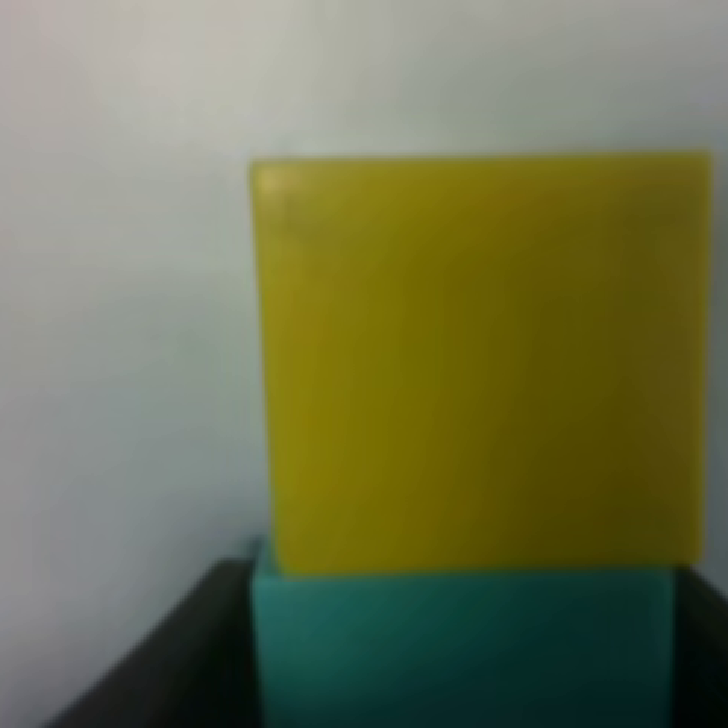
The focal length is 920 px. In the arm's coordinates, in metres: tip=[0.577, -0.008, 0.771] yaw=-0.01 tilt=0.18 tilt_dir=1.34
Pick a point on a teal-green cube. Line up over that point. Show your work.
Teal-green cube: at (460, 645)
Where the gripper would land: (421, 595)
Offset right in the picture ≈ 0.002 m
Offset up in the picture ≈ 0.006 m (measured in the arm's xy plane; from this camera angle, the point appears below the landing spot)
Picture right, in the arm's axes = (cos(yaw), sin(yaw)) = (cos(-0.01), sin(-0.01)) = (1.000, -0.010)
Picture up, in the arm's axes = (-sin(yaw), cos(yaw)) = (0.010, 1.000)
Move = offset right × picture right + offset up × picture up = 0.002 × (1.000, -0.010) + 0.006 × (0.010, 1.000) = (0.002, 0.006) m
New position = tip + move = (0.577, -0.008) + (0.002, 0.006) = (0.579, -0.002) m
Length of the move = √(0.002² + 0.006²) = 0.006 m
Lined up to begin with (within 0.02 m)? 0.006 < 0.02, so yes
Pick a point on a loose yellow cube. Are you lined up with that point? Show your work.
Loose yellow cube: at (483, 357)
Where the gripper would land: (421, 595)
Offset right in the picture ≈ 0.004 m
Offset up in the picture ≈ 0.036 m
Picture right, in the arm's axes = (cos(yaw), sin(yaw)) = (cos(-0.01), sin(-0.01)) = (1.000, -0.010)
Picture up, in the arm's axes = (-sin(yaw), cos(yaw)) = (0.010, 1.000)
Move = offset right × picture right + offset up × picture up = 0.004 × (1.000, -0.010) + 0.036 × (0.010, 1.000) = (0.004, 0.036) m
New position = tip + move = (0.577, -0.008) + (0.004, 0.036) = (0.581, 0.028) m
Length of the move = √(0.004² + 0.036²) = 0.036 m
Lined up (within 0.02 m)? 0.036 ≥ 0.02, so no
